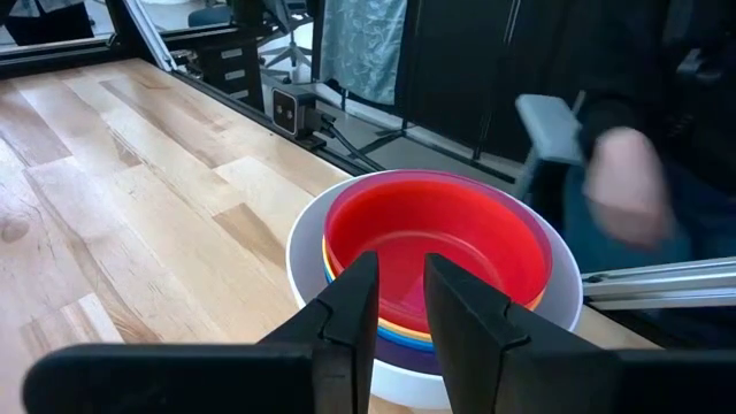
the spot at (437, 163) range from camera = 192 centimeters
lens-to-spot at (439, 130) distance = 206 centimeters
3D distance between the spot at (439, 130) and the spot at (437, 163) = 25 centimeters
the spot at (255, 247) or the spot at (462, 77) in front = the spot at (255, 247)
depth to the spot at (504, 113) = 177 centimeters
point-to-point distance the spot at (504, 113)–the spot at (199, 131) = 161 centimeters
